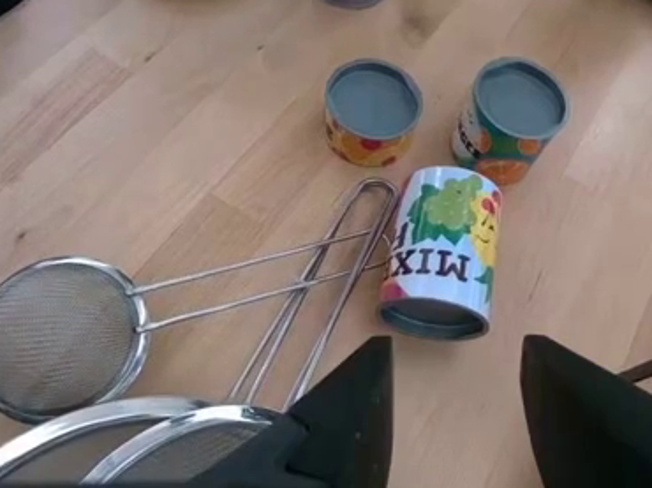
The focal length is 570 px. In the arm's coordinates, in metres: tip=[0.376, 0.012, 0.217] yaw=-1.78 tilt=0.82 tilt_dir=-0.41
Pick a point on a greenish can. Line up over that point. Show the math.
Greenish can: at (513, 115)
Going straight down, the gripper lands at: (341, 481)
Error right in the picture ≈ 0.091 m
Error up in the picture ≈ 0.216 m
Picture right, in the arm's axes = (cos(yaw), sin(yaw)) = (cos(-1.78), sin(-1.78)) = (-0.208, -0.978)
Picture up, in the arm's axes = (-sin(yaw), cos(yaw)) = (0.978, -0.208)
Move = error right * picture right + error up * picture up = 0.091 * (-0.208, -0.978) + 0.216 * (0.978, -0.208) = (0.192, -0.134) m
Target = tip + move = (0.376, 0.012) + (0.192, -0.134) = (0.568, -0.122) m
Length of the move = sqrt(0.192^2 + (-0.134)^2) = 0.234 m
Already lined up (within 0.02 m)? 0.234 >= 0.02, so no
